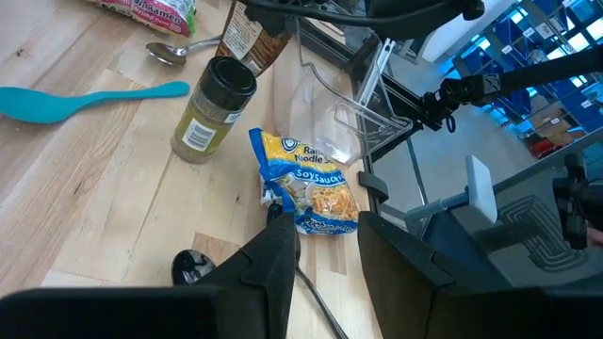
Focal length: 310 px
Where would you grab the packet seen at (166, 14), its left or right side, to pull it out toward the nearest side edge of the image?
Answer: left
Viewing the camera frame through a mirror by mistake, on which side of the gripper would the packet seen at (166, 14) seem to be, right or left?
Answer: right
